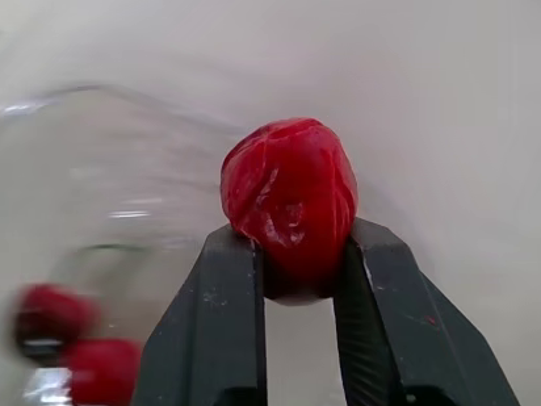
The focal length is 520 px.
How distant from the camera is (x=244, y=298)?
6.8cm

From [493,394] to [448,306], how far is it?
12 mm

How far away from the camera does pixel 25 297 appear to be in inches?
8.03

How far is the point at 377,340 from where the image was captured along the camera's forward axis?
6.6 centimetres

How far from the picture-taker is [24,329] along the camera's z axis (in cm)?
19.9

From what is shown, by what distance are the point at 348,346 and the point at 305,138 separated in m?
0.033

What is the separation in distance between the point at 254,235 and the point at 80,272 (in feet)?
0.509

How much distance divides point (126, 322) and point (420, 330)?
0.160m

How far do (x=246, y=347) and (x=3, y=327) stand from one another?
0.187 meters

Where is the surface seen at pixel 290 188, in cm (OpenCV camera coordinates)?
(0.3, -0.2, 8.1)

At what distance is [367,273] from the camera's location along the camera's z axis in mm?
74

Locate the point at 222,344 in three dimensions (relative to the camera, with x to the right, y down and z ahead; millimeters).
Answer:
(-6, 17, 62)

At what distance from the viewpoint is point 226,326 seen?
0.064 metres

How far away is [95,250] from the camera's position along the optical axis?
217 mm

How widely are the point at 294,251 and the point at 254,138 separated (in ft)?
0.066

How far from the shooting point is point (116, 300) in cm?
20.7

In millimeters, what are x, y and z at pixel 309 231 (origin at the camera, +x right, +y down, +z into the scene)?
(6, 4, 81)

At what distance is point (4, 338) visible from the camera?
8.17 inches
